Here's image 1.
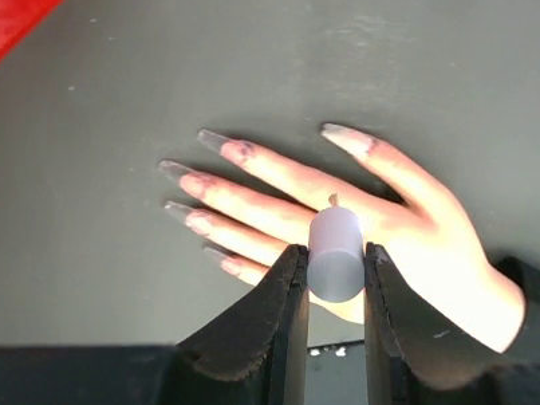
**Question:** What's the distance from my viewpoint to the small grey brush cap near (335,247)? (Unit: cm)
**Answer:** 13.3

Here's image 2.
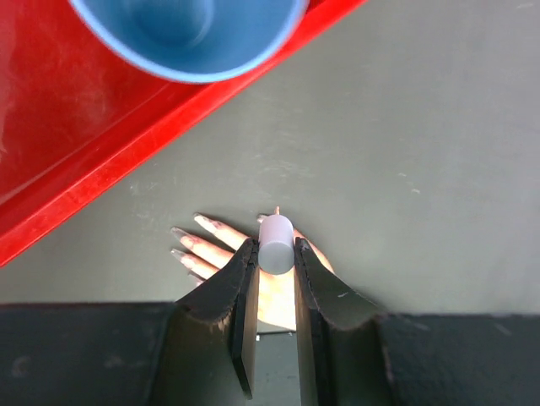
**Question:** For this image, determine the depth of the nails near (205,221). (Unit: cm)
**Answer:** 28.0

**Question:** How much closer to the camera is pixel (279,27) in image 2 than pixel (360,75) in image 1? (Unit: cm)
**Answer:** 11.8

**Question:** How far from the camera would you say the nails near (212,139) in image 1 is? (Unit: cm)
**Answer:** 24.0

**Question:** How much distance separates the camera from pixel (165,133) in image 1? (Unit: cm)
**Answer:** 23.7

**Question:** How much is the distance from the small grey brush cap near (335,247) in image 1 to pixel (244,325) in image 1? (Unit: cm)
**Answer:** 4.7

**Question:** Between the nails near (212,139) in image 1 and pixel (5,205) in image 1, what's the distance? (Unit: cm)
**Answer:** 9.1

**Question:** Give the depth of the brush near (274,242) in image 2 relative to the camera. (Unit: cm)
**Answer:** 13.2

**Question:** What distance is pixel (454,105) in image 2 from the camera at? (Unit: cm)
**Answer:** 33.1

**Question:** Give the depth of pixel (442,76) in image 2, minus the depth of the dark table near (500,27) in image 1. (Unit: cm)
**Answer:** 6.2

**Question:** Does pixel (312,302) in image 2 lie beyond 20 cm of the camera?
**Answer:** no

